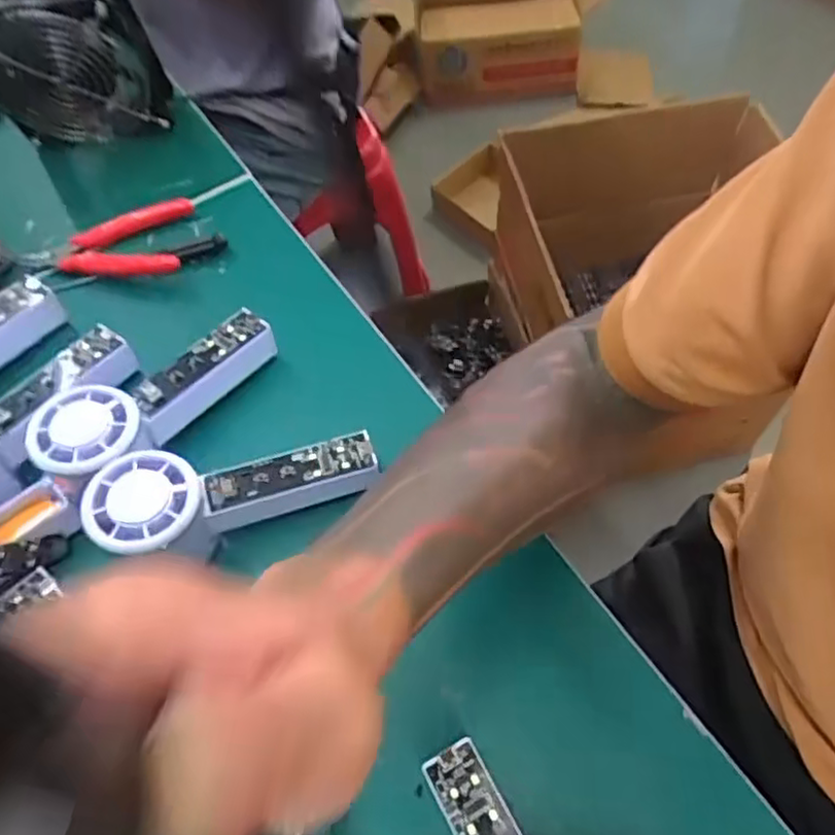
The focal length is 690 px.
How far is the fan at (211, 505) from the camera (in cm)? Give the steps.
Edges: (78, 506), (375, 480)
Actual size across the view ~ 16.3 cm
Apparent size = sqrt((375 - 78)**2 + (506 - 480)**2) = 298 px
Distance = focal length * actual size / apparent size = 690 * 16.3 / 298 = 37.7 cm
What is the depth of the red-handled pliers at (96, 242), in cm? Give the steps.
Edges: (18, 260), (195, 212)
Actual size across the view ~ 13.2 cm
Apparent size = sqrt((195 - 18)**2 + (260 - 212)**2) = 183 px
Distance = focal length * actual size / apparent size = 690 * 13.2 / 183 = 49.8 cm
